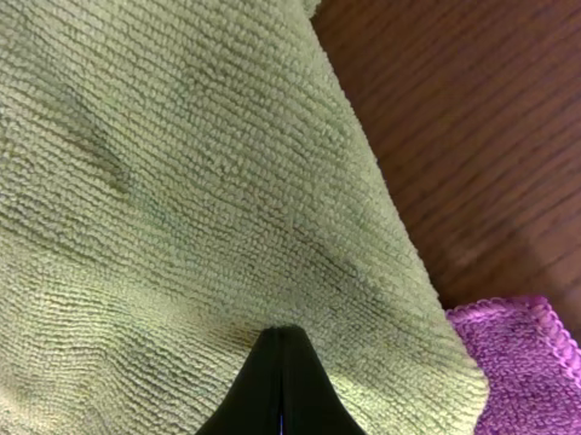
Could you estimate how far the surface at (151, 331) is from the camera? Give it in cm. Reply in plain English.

Roughly 9.7 cm.

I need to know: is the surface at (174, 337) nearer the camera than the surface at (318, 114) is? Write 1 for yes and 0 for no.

0

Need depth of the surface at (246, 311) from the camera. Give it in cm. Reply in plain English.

9.2 cm.

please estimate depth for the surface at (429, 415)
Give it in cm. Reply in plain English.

Roughly 9.4 cm from the viewpoint.

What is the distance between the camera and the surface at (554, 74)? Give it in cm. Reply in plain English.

Approximately 10.1 cm.

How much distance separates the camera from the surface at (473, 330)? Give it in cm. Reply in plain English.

That's 10.4 cm.

